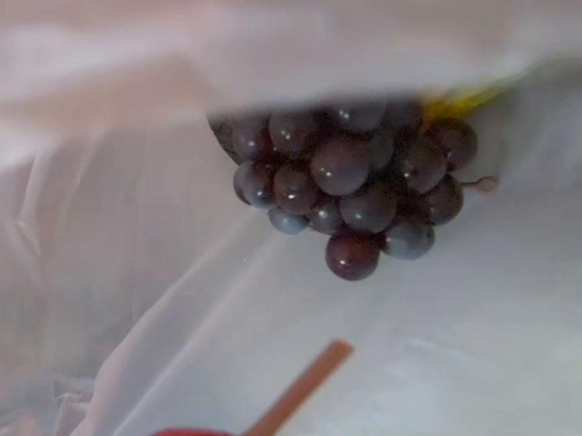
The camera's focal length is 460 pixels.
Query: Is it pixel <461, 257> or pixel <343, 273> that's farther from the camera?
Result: pixel <461, 257>
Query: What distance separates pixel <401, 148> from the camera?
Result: ~6.7 in
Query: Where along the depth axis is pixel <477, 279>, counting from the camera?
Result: ~8.1 in
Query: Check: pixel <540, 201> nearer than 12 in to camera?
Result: yes
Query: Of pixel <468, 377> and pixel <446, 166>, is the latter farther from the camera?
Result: no
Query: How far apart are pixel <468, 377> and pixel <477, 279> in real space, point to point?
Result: ~1.5 in
